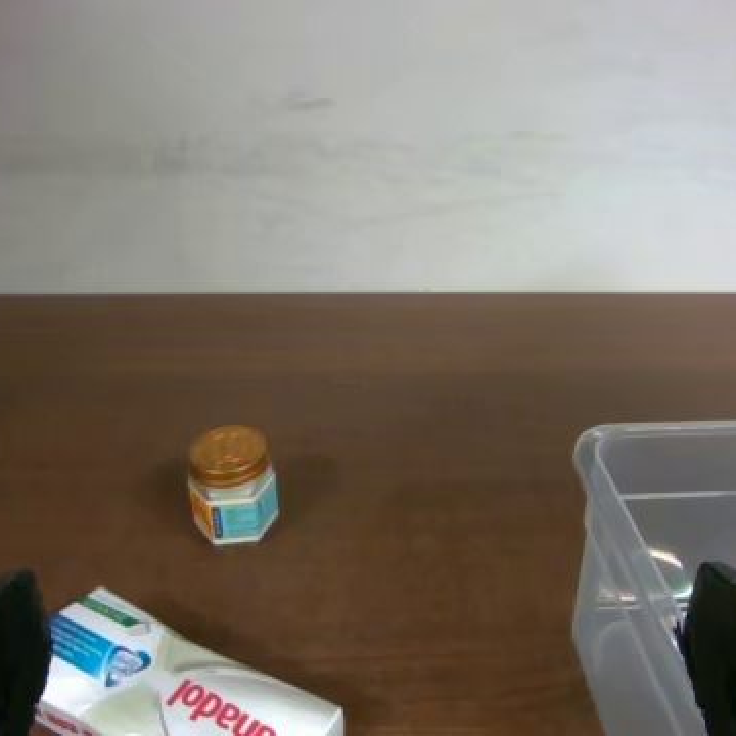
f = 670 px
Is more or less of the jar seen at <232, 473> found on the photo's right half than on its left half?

Less.

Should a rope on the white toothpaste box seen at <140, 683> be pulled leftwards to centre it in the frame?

No.

